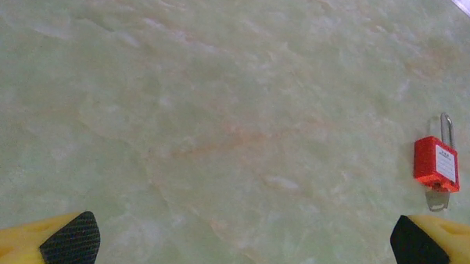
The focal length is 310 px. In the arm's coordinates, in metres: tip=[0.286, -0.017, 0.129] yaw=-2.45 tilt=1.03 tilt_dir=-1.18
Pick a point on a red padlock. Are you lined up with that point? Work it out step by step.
Red padlock: at (435, 161)
Where the gripper would land if lowered straight down: (162, 233)
Gap right in the picture ≈ 0.249 m
Gap up in the picture ≈ 0.075 m
Picture right, in the arm's axes = (cos(yaw), sin(yaw)) = (cos(-2.45), sin(-2.45)) = (-0.770, -0.638)
Picture up, in the arm's axes = (-sin(yaw), cos(yaw)) = (0.638, -0.770)
Move = gap right · picture right + gap up · picture up = 0.249 · (-0.770, -0.638) + 0.075 · (0.638, -0.770) = (-0.144, -0.217) m
New position = tip + move = (0.286, -0.017) + (-0.144, -0.217) = (0.142, -0.234) m
Length of the move = √((-0.144)² + (-0.217)²) = 0.260 m
Lined up (within 0.02 m)? 0.260 ≥ 0.02, so no
